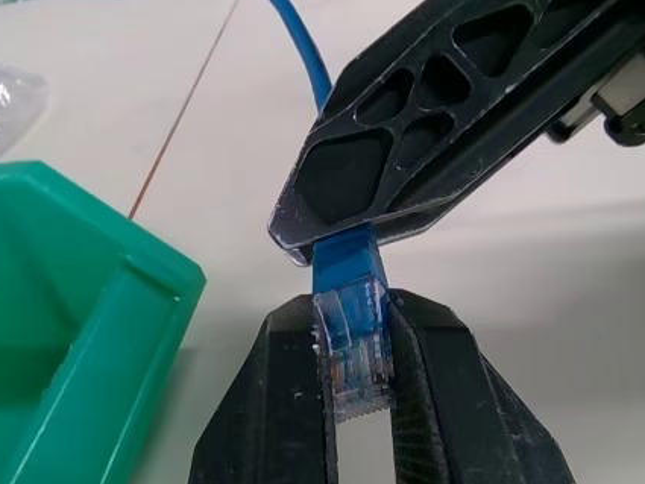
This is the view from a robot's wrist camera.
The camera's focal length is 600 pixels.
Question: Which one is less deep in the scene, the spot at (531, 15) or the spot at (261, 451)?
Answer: the spot at (261, 451)

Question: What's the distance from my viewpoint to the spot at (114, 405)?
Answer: roughly 0.161 meters

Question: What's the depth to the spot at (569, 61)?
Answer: roughly 0.093 meters

